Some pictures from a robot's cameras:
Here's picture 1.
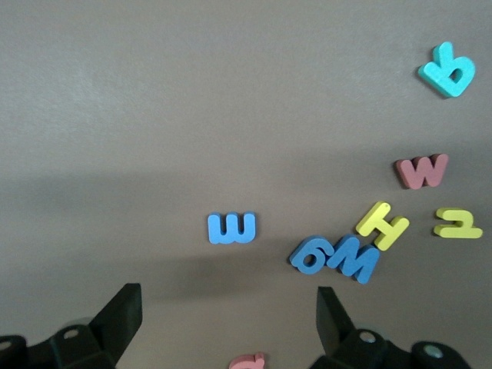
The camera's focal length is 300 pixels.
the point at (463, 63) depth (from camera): 21.0 centimetres.
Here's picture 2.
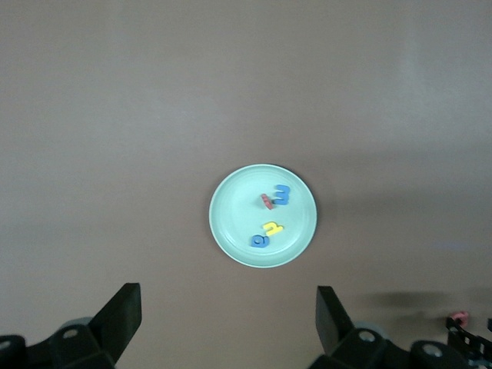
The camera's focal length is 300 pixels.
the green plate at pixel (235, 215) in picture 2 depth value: 58.3 centimetres.
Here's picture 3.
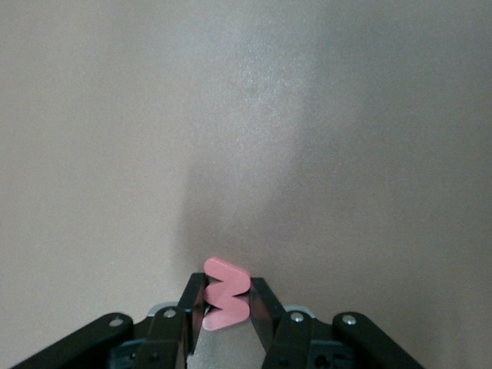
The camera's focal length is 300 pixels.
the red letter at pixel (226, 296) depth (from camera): 14.9 centimetres.
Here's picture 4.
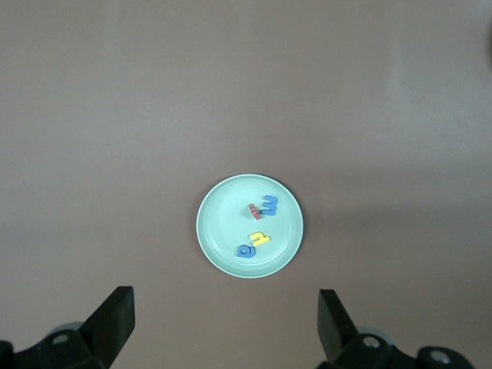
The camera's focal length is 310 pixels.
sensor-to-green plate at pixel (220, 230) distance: 61.0 centimetres.
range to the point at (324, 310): 13.6 centimetres.
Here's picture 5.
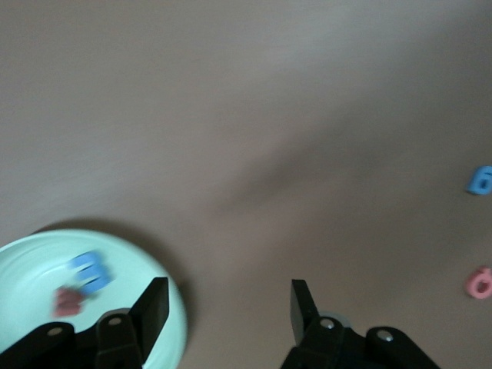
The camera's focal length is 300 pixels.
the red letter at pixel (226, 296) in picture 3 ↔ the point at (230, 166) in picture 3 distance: 6.7 centimetres.
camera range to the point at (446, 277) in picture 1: 24.9 centimetres.
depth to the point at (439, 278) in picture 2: 58.5 centimetres.
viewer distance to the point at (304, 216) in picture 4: 60.5 centimetres.
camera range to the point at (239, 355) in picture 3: 15.5 centimetres.
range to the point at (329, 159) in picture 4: 59.2 centimetres.
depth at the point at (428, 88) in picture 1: 22.0 centimetres.
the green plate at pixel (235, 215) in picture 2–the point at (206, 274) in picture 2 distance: 13.8 centimetres.
